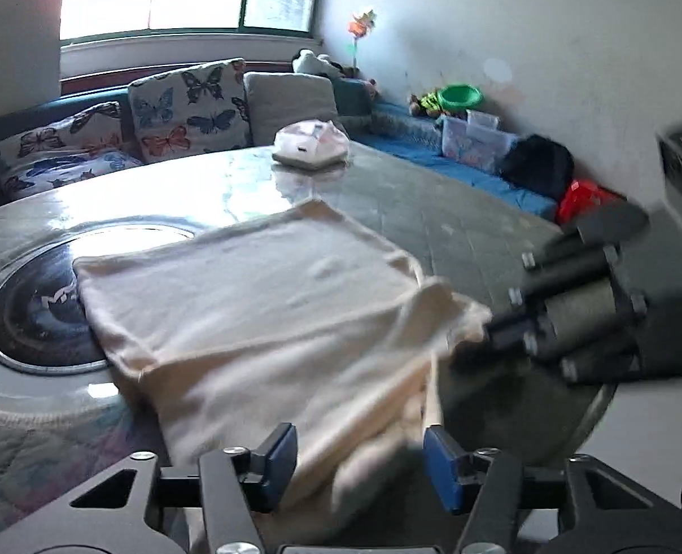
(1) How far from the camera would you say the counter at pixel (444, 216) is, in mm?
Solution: approx. 542 mm
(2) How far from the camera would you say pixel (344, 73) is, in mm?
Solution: approx. 2697 mm
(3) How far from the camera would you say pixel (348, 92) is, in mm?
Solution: approx. 2548 mm
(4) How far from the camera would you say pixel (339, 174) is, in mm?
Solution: approx. 655 mm
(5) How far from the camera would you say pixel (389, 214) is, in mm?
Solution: approx. 523 mm
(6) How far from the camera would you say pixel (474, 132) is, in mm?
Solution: approx. 2102 mm
